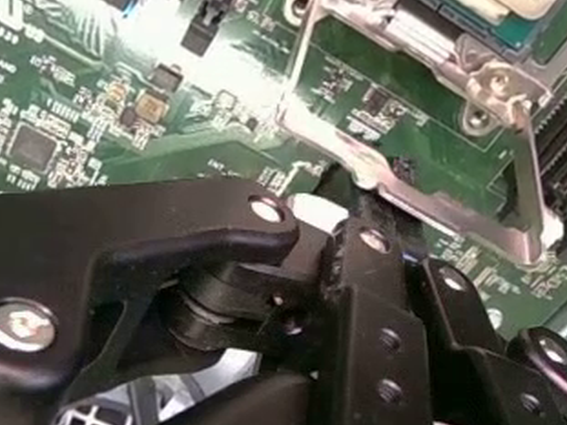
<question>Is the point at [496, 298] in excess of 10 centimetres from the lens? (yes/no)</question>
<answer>Yes.</answer>
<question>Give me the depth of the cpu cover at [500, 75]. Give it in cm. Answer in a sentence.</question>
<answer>Along the camera's viewing axis, the cpu cover at [500, 75] is 18.3 centimetres out.</answer>
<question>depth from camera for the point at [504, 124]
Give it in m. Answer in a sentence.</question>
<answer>The distance between the lens and the point at [504, 124] is 0.194 metres.</answer>
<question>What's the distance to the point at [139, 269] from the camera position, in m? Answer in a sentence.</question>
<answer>The z-distance from the camera to the point at [139, 269] is 0.092 metres.</answer>
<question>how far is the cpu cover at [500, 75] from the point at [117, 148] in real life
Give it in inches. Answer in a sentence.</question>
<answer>The actual distance between the point at [117, 148] and the cpu cover at [500, 75] is close to 4.2 inches.</answer>
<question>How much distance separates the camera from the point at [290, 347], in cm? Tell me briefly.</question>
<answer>The depth of the point at [290, 347] is 11.0 centimetres.</answer>
